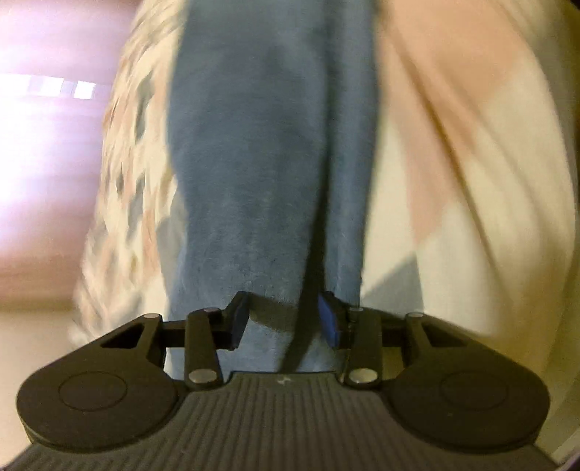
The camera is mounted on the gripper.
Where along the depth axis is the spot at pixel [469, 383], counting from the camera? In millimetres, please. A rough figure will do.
51 millimetres.
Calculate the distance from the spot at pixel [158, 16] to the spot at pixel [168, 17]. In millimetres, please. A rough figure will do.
168 millimetres.
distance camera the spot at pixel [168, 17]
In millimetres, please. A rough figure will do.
440 millimetres.
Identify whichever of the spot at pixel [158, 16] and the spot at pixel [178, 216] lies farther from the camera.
The spot at pixel [158, 16].
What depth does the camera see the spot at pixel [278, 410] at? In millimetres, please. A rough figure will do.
53 millimetres.
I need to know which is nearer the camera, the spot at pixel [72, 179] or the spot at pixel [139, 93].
The spot at pixel [139, 93].
